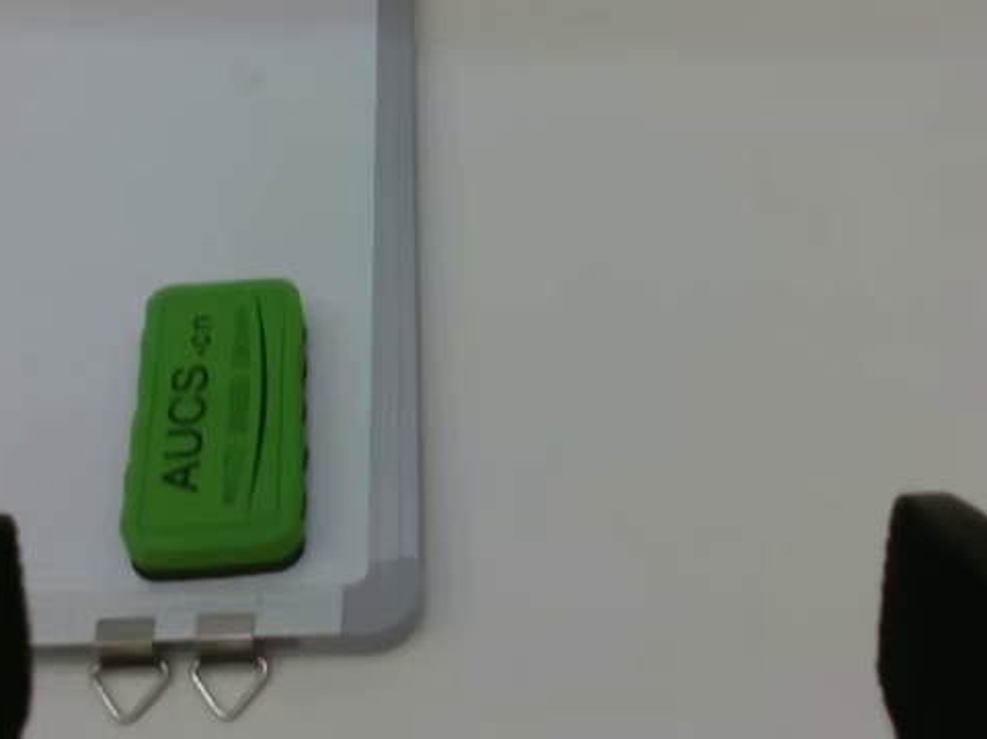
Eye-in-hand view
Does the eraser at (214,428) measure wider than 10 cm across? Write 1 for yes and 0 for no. 0
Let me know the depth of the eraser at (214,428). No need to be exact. About 42 cm from the camera.
